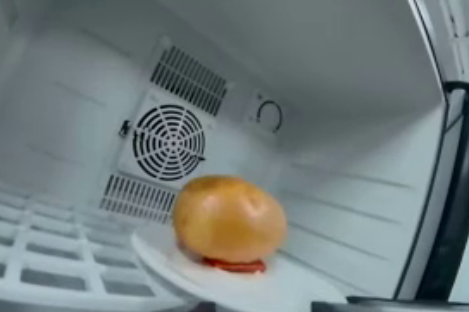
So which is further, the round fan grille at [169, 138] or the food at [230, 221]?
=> The round fan grille
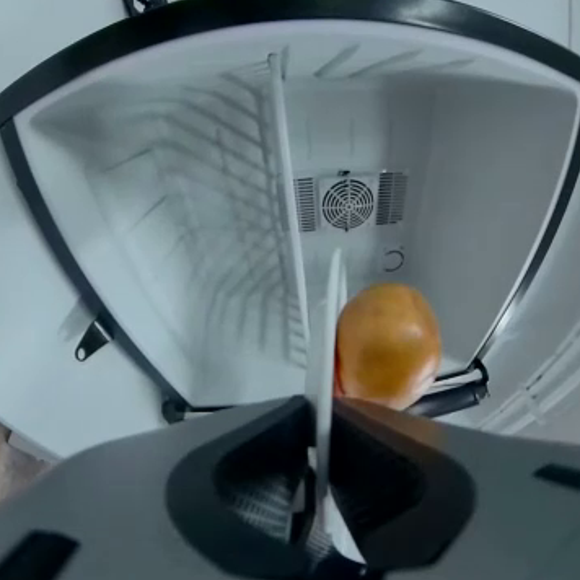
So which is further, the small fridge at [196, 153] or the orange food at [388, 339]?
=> The small fridge
